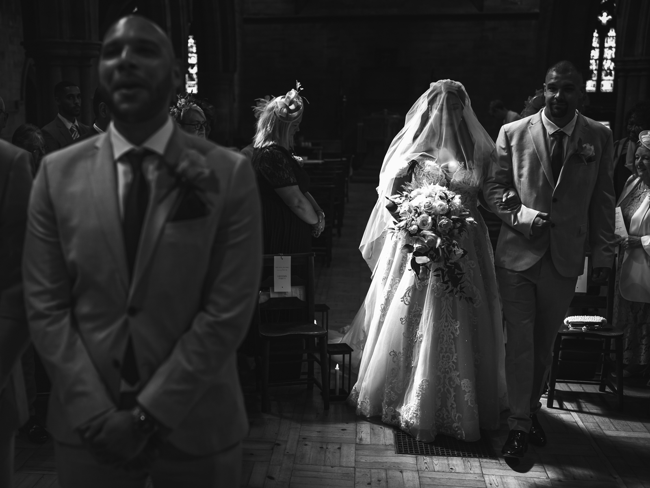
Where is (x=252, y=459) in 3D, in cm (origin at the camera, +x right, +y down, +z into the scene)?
(-38, 113, 357)

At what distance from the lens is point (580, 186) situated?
3.52m

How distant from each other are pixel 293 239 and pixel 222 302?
9.94ft

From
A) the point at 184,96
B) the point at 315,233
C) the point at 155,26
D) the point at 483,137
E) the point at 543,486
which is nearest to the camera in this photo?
the point at 155,26

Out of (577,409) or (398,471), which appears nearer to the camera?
(398,471)

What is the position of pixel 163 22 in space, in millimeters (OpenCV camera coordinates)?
(-3051, -4190, 12917)

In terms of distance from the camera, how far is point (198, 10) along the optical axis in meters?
18.3

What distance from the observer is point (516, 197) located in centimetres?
358

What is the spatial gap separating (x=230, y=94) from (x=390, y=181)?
15763mm

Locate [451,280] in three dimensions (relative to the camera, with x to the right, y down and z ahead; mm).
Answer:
(694, 199, 3755)

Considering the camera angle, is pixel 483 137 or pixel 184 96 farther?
pixel 184 96

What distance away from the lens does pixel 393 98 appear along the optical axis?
21832mm

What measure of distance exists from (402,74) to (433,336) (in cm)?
1888

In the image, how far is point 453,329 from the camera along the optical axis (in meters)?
3.82

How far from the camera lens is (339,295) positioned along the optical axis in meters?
7.18

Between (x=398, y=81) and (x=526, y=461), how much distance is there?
19.2 m

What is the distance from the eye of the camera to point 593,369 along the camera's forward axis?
15.4ft

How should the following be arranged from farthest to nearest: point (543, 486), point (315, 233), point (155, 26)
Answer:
point (315, 233)
point (543, 486)
point (155, 26)

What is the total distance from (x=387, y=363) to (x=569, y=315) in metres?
2.01

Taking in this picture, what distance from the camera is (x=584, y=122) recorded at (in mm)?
3565

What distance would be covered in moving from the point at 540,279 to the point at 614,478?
3.43 feet

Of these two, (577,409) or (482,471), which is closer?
(482,471)

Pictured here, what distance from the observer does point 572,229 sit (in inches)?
139
